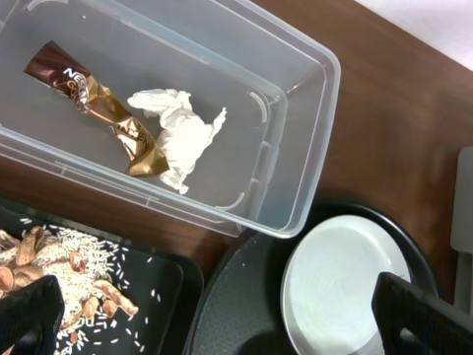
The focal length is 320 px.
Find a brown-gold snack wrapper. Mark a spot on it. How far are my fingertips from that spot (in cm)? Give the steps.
Where the fingertips would meet: pixel (217, 291), depth: about 9.5 cm
Brown-gold snack wrapper: pixel (54, 68), depth: about 27.5 cm
Ahead = object depth - fingertip depth = 27.5 - 9.5 = 18.0 cm
Right of the fingertips: about -14.3 cm
Down from the fingertips: about -12.9 cm
Straight-line distance = sqrt(ahead^2 + right^2 + down^2) = sqrt(18.0^2 + (-14.3)^2 + (-12.9)^2) = 26.4 cm
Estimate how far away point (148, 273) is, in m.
0.318
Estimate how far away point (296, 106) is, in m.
0.359
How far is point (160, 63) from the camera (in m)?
0.352
